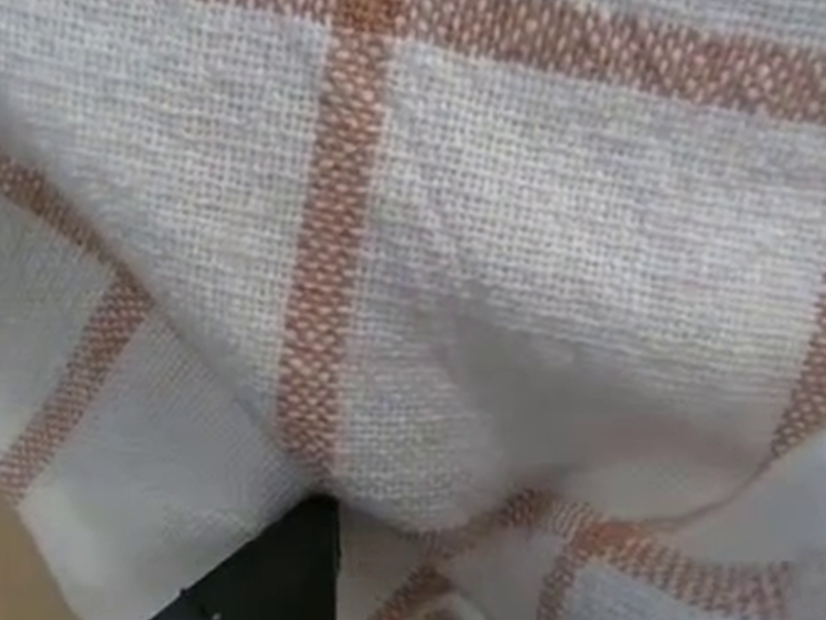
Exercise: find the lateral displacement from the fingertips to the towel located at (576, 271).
0.013 metres right.
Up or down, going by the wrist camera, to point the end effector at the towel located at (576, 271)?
Up.
